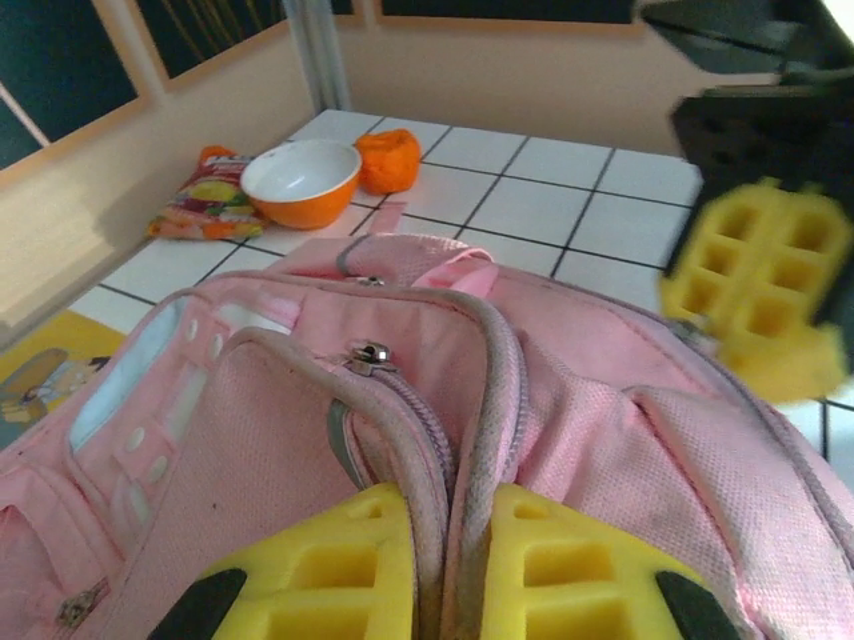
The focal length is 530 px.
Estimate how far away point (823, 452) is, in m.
0.316
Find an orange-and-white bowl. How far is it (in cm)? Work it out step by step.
Pixel: (300, 183)
Edges: (242, 184), (356, 184)
Apparent span = 356 − 242 = 114 px
Real span ≈ 11.4 cm
Depth = focal length × real span / apparent span = 530 × 11.4 / 114 = 53.0 cm
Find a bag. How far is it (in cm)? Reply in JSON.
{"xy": [404, 360], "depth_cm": 12.7}
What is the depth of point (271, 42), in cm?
67.6
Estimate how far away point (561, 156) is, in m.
0.589
